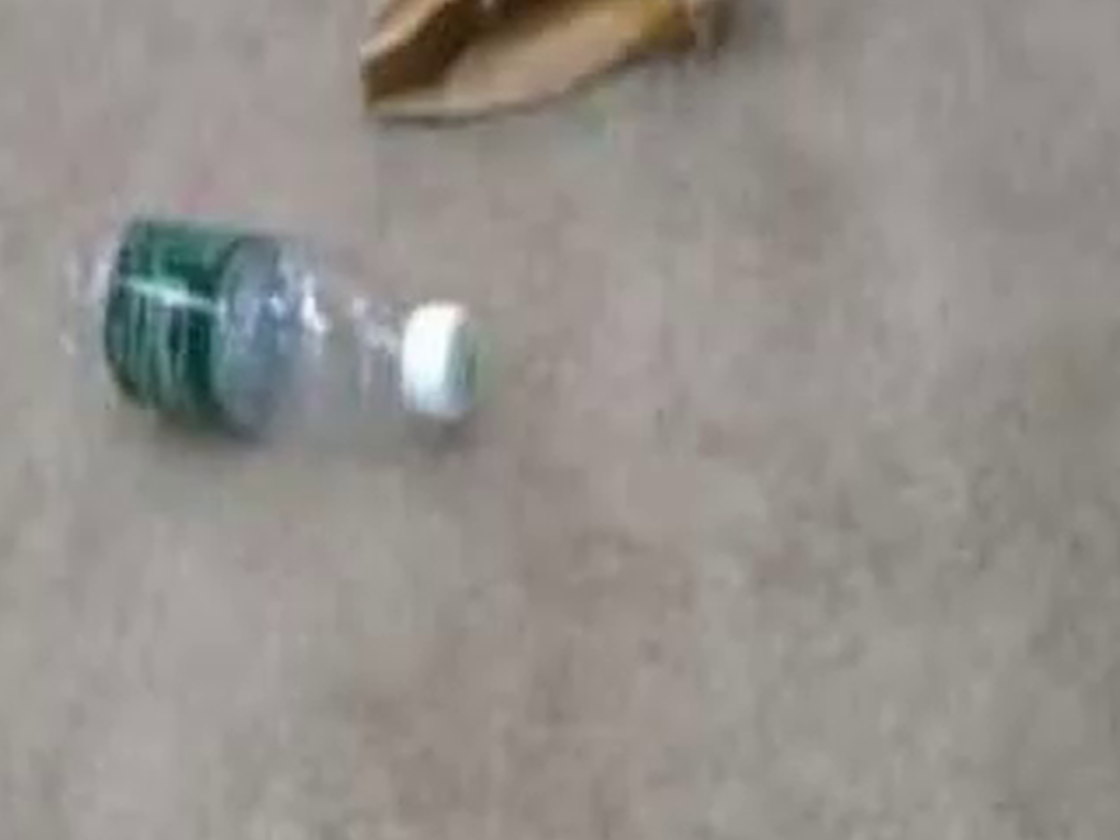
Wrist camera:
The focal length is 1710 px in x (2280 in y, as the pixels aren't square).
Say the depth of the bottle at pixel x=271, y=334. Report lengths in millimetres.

approx. 659 mm

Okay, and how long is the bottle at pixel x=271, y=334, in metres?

approx. 0.157 m

